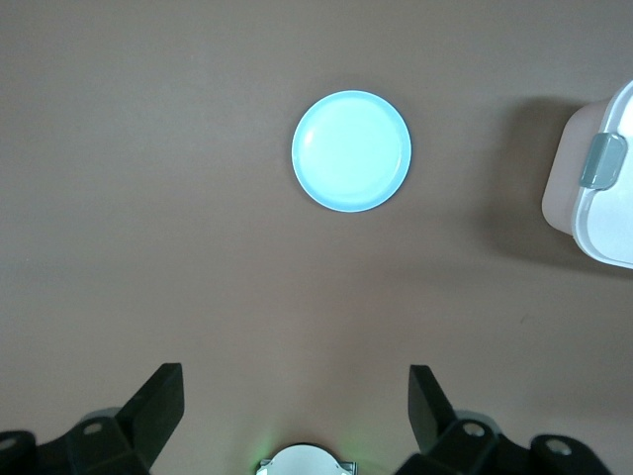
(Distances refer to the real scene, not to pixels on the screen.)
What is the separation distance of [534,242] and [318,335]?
0.397 m

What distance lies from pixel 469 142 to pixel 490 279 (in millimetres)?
232

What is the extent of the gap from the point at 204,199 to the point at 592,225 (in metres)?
0.560

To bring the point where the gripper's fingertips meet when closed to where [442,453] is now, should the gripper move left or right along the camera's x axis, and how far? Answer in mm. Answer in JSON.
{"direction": "right", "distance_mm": 40}

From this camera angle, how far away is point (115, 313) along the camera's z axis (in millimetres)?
693

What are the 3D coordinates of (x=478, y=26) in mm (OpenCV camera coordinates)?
(237, -321, 567)

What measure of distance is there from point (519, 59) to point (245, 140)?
0.438 metres

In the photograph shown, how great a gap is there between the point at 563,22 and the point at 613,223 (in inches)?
12.41

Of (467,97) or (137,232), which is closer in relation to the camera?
(467,97)

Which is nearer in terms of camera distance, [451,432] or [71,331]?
[451,432]

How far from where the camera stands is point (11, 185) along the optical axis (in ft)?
2.137

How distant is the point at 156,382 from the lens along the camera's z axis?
13.2 centimetres

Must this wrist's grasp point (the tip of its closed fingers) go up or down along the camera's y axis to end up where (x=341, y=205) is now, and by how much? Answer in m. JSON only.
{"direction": "up", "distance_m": 0.121}

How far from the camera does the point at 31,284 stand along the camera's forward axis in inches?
27.12

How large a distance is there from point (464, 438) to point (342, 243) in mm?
547

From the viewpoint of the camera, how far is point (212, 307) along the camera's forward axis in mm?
682

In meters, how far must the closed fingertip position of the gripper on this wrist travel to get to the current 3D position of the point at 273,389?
0.591

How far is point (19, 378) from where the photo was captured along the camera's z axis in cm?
73.1

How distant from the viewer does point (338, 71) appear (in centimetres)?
59.0

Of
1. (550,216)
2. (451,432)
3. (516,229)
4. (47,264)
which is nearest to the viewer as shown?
(451,432)

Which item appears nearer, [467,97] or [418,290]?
[467,97]

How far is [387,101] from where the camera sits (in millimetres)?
596

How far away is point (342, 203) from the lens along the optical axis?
2.039ft

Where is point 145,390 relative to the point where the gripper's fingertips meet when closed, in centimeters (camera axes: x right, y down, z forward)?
(-4.8, -1.3, -3.7)

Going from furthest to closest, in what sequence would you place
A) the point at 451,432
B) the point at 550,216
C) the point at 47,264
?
1. the point at 47,264
2. the point at 550,216
3. the point at 451,432

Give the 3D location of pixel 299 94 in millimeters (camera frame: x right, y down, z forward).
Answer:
(-32, -231, 599)

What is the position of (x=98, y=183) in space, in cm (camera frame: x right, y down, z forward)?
(-37.5, -9.8, 64.4)
